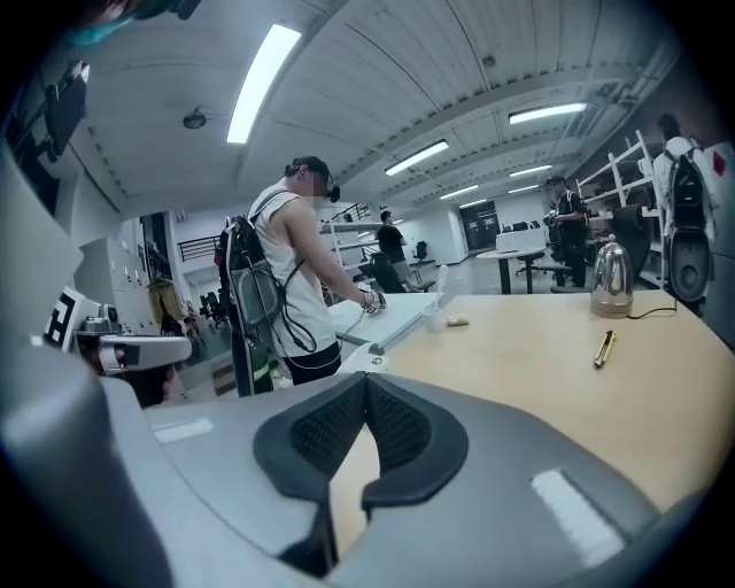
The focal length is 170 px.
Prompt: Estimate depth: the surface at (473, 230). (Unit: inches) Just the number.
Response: 194.8

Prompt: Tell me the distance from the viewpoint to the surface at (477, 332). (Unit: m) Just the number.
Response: 0.490

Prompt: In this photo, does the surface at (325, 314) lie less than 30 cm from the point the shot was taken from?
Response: No

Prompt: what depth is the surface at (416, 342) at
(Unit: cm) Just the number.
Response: 54.5

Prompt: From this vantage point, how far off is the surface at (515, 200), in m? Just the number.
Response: 3.960

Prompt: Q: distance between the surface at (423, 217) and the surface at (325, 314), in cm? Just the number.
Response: 542.6

